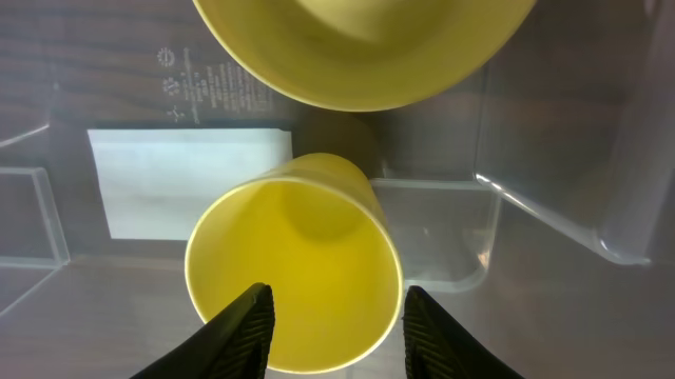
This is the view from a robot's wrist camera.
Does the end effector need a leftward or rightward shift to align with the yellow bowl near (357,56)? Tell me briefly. Relative to the gripper, the yellow bowl near (357,56) is on the right.
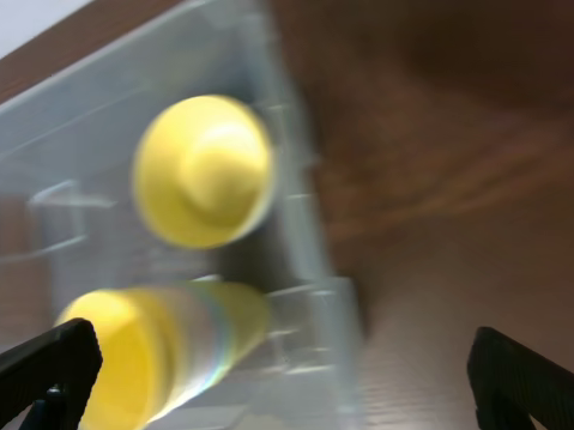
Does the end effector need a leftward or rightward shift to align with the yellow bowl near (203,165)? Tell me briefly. Relative to the gripper, the yellow bowl near (203,165) is on the left.
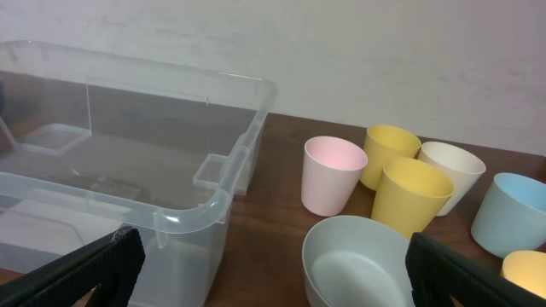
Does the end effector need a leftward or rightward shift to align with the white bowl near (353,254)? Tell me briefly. Relative to the gripper, the white bowl near (353,254) is on the right.
